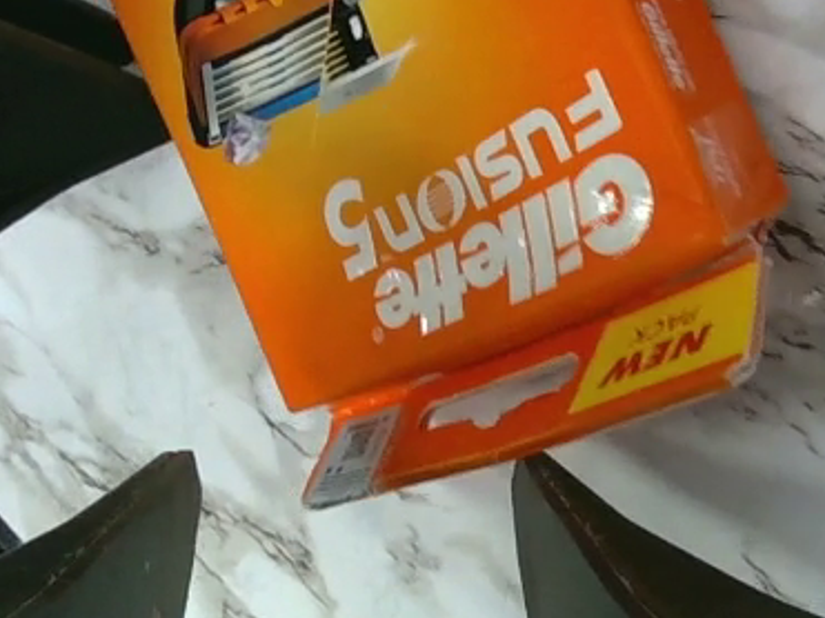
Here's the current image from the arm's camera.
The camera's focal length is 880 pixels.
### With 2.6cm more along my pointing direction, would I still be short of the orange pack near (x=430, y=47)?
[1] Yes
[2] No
1

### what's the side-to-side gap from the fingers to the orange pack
right: 1.3cm

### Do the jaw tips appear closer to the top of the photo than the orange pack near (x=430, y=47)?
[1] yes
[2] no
2

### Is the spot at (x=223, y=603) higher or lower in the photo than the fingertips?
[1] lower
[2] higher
1

